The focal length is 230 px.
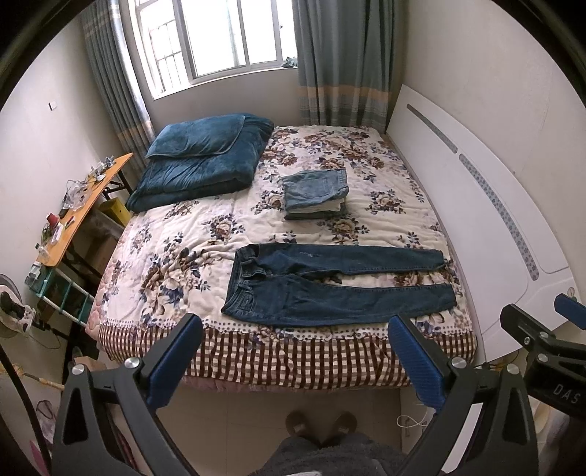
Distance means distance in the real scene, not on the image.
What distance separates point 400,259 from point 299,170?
770mm

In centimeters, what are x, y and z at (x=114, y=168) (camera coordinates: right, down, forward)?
(-145.7, -64.8, 130.0)

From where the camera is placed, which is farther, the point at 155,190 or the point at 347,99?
the point at 347,99

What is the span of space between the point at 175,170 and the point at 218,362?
1.149 meters

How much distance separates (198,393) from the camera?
977mm

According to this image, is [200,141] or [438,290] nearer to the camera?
[438,290]

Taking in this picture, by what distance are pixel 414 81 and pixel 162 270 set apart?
2028mm

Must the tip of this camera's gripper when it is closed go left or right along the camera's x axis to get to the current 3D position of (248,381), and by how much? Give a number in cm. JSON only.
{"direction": "left", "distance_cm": 14.5}

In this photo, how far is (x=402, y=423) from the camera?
77.5cm

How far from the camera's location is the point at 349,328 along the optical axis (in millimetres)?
715

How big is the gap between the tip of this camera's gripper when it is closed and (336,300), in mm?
680

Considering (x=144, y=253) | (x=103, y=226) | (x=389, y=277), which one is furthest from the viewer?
(x=103, y=226)

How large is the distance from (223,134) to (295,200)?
0.713 m

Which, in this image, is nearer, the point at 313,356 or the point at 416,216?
the point at 313,356

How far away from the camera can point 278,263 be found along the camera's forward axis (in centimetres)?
87.0

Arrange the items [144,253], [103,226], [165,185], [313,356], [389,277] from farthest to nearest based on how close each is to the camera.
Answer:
[103,226] → [165,185] → [144,253] → [389,277] → [313,356]

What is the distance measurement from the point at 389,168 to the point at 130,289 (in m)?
1.585

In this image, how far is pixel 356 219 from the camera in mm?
1018

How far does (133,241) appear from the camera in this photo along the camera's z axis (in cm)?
106.0

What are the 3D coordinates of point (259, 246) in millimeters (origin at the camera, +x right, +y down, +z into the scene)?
(-143, -8, 926)

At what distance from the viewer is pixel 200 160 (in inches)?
48.04

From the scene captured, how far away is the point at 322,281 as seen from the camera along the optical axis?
0.836 meters

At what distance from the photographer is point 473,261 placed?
30.08 inches

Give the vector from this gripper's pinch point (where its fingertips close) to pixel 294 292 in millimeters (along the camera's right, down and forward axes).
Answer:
(1, 121, 670)

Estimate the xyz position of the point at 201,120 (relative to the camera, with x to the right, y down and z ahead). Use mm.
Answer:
(-648, -906, 1301)

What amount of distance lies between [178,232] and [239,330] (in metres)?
0.619

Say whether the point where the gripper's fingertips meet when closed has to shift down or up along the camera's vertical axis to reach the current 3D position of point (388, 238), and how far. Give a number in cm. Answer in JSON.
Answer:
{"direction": "up", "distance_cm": 8.1}
